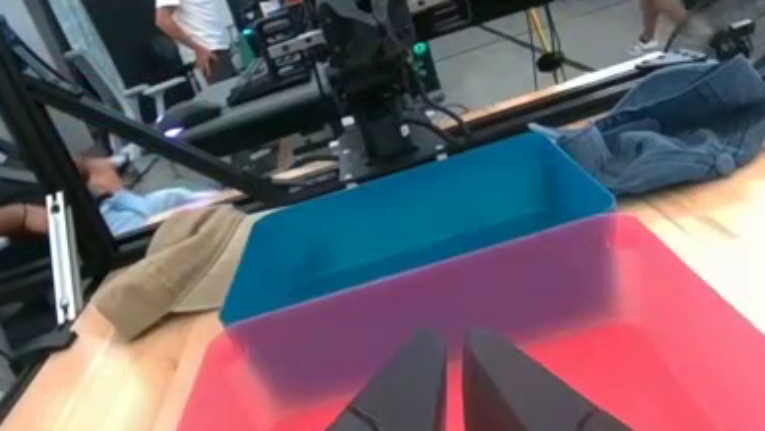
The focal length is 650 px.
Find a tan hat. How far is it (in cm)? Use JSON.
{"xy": [175, 281], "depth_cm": 57.7}
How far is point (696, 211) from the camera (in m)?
0.483
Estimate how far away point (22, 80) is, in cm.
67.2
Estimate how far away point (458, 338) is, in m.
0.399
